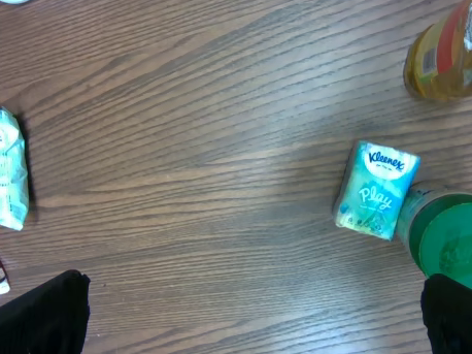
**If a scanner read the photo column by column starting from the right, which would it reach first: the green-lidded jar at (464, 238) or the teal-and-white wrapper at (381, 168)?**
the green-lidded jar

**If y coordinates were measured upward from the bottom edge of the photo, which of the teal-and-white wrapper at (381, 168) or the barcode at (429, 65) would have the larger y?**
the barcode

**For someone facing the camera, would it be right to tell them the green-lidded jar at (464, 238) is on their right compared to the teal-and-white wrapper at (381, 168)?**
no

